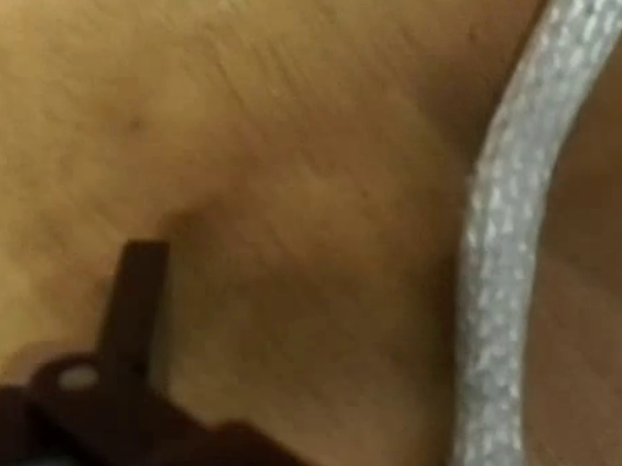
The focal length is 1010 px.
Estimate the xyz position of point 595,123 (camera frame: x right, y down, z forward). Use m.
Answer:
(0.052, -0.020, 0.188)

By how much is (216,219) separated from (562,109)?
0.066 metres

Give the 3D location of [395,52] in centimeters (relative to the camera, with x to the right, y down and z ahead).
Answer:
(1.5, -3.3, 18.1)

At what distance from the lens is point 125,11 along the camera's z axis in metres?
0.174

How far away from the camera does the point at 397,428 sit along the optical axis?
19.7 cm

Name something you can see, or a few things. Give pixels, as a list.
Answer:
- white rope [537, 110]

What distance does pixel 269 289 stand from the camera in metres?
0.188

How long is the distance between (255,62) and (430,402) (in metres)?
0.072

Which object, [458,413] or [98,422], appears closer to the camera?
[98,422]

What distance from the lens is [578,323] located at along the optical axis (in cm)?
19.6

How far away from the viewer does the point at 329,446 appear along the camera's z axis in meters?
0.196

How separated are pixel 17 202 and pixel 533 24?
0.099 meters

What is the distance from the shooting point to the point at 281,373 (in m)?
0.192

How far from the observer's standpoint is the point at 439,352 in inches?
7.65

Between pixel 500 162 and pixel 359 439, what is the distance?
59 millimetres

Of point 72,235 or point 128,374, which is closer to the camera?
point 128,374

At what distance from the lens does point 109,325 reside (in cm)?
12.8
